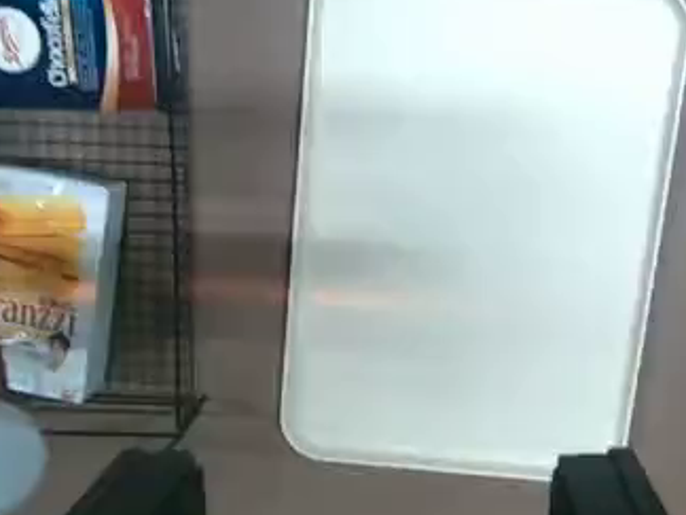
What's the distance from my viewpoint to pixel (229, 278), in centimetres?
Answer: about 62.7 centimetres
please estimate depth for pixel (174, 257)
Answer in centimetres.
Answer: about 62.5 centimetres
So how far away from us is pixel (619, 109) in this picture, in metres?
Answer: about 0.564 metres
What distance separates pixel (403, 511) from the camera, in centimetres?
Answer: about 66.3 centimetres
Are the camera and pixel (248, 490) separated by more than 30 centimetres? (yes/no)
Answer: yes
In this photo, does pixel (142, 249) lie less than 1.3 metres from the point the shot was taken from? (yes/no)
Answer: yes
